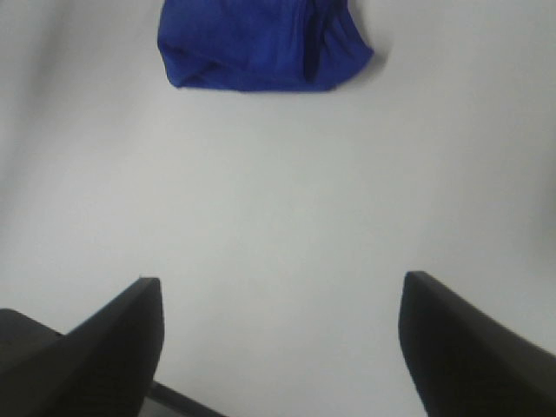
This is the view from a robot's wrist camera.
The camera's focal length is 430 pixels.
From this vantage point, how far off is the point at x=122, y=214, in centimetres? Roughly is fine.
Estimated at 44 cm.
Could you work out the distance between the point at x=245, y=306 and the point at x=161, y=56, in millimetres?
About 257 mm apart.
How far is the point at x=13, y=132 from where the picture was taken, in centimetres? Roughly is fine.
Depth: 48 cm.
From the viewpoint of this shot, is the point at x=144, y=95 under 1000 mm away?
Yes
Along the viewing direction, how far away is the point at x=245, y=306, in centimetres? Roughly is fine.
About 41 cm.
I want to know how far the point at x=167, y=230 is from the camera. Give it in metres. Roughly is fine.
Roughly 0.43 m from the viewpoint.
